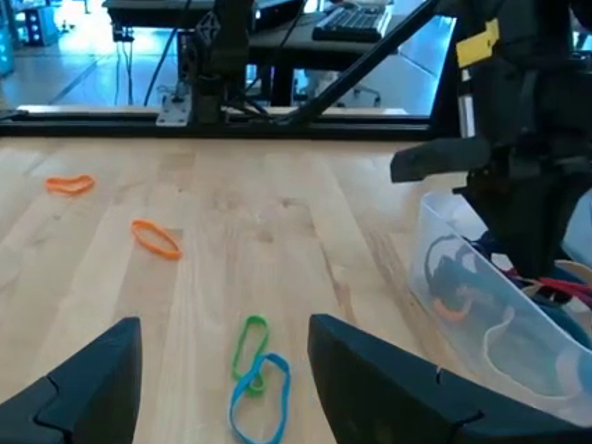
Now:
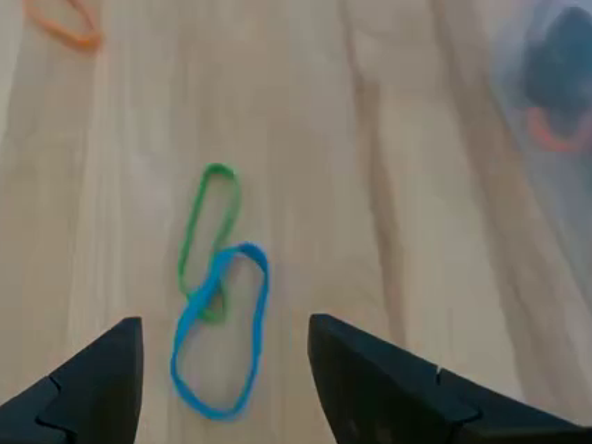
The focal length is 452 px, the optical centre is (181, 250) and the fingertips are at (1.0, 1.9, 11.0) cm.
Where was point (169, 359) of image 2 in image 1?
[227, 413]
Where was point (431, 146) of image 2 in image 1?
[382, 317]
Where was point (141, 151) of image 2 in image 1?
[206, 307]
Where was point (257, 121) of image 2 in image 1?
[277, 297]
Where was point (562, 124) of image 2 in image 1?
[453, 306]
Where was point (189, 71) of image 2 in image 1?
[235, 272]
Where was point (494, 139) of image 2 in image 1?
[419, 316]
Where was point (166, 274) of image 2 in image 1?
[223, 368]
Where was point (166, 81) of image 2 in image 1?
[221, 276]
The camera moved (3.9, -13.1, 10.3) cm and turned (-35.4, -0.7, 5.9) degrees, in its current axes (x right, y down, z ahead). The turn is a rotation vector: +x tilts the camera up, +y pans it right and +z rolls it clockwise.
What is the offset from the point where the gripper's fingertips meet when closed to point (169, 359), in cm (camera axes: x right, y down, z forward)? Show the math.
Same point in image 1: (227, 413)
Lens distortion: small
Without the rotation = (227, 413) rotated by (35.4, 0.7, -5.9) degrees = (233, 119)
Disparity in y = 119 − 359 = -240 px
Pixels from centre = 119 − 250 = -131 px
Depth = (focal length × move down − pixels from centre × move ahead) ÷ disparity = (452 × (-13.1) − (-131) × 10.3) ÷ (-240) = (-5921.2 − (-1349.3)) ÷ (-240) = -4571.9 ÷ (-240) = 19.0 cm
Right of the camera = (x − centre x) × depth ÷ focal length = (169 − 181) × 19.0 ÷ 452 = -0.5 cm
Down from the camera = (y − centre y) × depth ÷ focal length = (359 − 250) × 19.0 ÷ 452 = 4.6 cm
From the fingertips = (right, down, depth) − fingertips = (-0.5, 4.6, 19.0) − (1.0, 1.9, 11.0) = (-1.5, 2.7, 8.0) cm
Between the fingers? no
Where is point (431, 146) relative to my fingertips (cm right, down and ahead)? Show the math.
Same point in image 1: (382, 317)
Lens distortion: small
Without the rotation = (382, 317) rotated by (35.4, 0.7, -5.9) degrees = (405, -6)
Disparity in y = -6 − 146 = -152 px
Pixels from centre = -6 − 250 = -256 px
Depth = (focal length × move down − pixels from centre × move ahead) ÷ disparity = (452 × (-13.1) − (-256) × 10.3) ÷ (-152) = (-5921.2 − (-2636.8)) ÷ (-152) = -3284.4 ÷ (-152) = 21.6 cm
Right of the camera ≈ 12.1 cm
Down from the camera ≈ -5.0 cm
From the fingertips = (right, down, depth) − fingertips = (12.1, -5.0, 21.6) − (1.0, 1.9, 11.0) = (11.1, -6.9, 10.6) cm
Between the fingers? no
